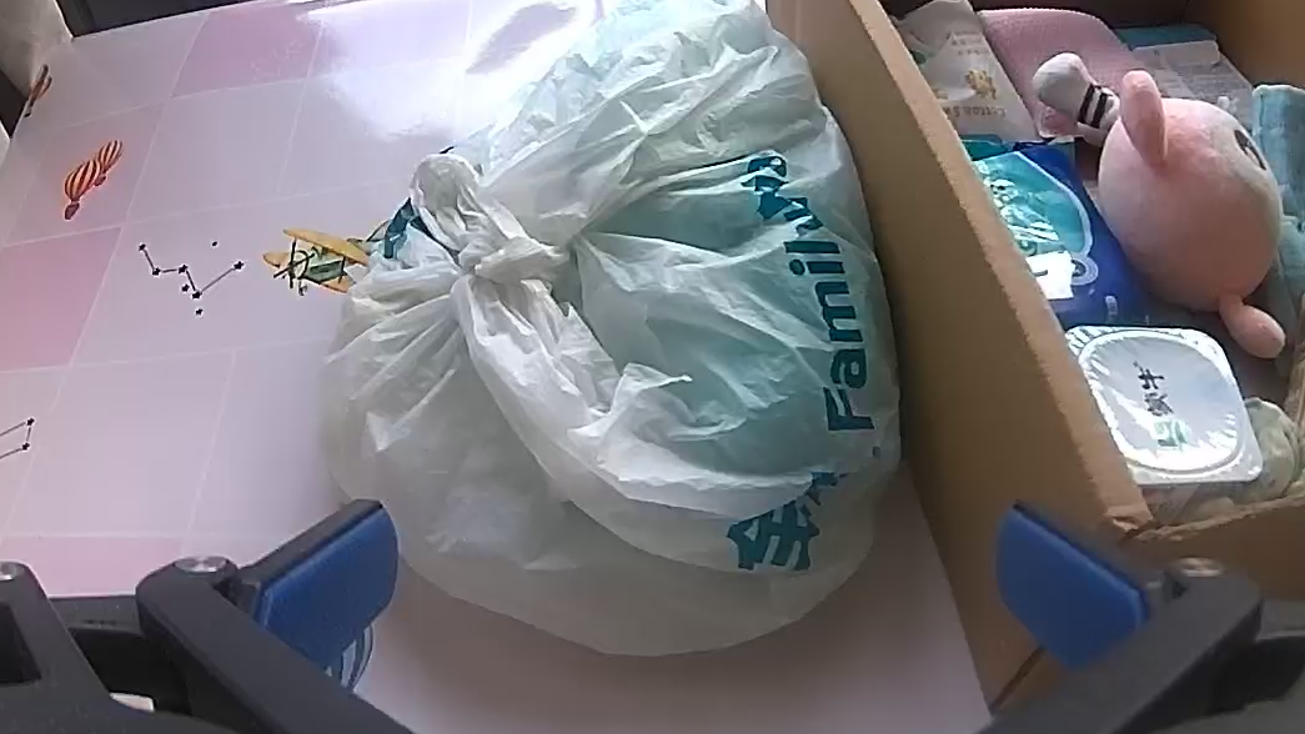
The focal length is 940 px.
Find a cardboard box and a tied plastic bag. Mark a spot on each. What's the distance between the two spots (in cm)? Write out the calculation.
Cardboard box: at (938, 254), depth ≈ 26.4 cm
Tied plastic bag: at (638, 303), depth ≈ 28.0 cm
Difference in the image plane ≈ 8.8 cm
Depth difference = 28.0 - 26.4 = 1.6 cm
Straight-line distance = sqrt(difference in the image plane^2 + depth difference^2) = sqrt(8.8^2 + 1.6^2) = 8.9 cm
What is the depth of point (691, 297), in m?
0.28
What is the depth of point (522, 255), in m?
0.28
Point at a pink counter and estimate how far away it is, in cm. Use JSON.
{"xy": [101, 241], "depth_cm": 42.4}
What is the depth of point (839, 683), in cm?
28.0
